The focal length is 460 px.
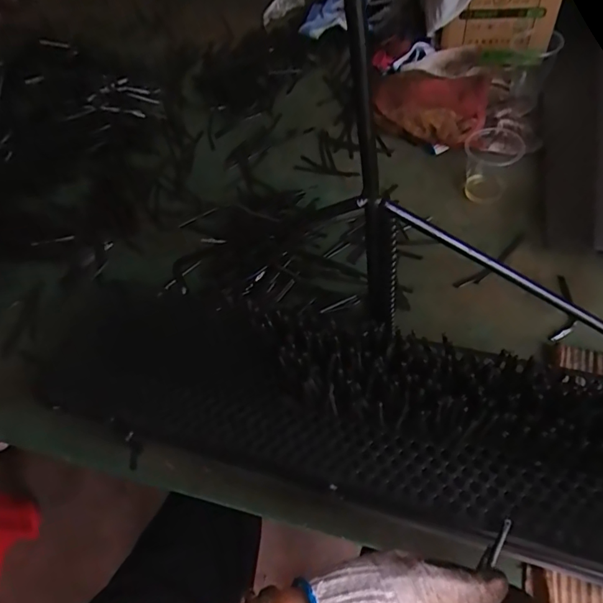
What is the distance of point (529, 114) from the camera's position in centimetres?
67.3

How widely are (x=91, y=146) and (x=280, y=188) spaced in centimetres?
31.1

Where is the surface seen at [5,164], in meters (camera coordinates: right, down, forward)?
(-0.453, -0.210, 0.708)

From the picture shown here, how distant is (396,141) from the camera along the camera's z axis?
644 mm

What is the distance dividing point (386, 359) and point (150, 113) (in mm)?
595

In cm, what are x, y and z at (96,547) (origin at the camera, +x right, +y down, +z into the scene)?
(-44.9, 54.0, 101.3)

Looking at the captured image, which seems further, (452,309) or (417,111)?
(417,111)

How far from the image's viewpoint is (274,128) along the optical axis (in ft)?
2.362

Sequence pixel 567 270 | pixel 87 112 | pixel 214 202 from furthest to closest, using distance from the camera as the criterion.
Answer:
1. pixel 87 112
2. pixel 214 202
3. pixel 567 270

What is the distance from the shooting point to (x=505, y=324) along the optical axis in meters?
0.494

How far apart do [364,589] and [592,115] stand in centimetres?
59.0

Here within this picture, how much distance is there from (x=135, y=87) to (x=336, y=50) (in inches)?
13.16

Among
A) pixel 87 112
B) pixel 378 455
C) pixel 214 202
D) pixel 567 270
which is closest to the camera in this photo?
pixel 378 455

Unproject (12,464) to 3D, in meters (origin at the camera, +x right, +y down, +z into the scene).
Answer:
(-0.685, 0.387, 1.097)

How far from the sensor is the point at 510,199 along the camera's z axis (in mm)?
583

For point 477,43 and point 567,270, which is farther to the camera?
point 477,43

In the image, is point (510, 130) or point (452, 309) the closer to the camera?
point (452, 309)

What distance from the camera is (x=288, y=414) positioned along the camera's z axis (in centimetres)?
38.3

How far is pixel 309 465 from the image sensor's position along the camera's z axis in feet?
1.179

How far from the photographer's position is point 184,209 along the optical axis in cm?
62.1

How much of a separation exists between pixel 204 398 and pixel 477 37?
2.178 feet

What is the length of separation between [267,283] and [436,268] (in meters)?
0.200

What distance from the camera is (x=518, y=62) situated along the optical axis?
69.2cm
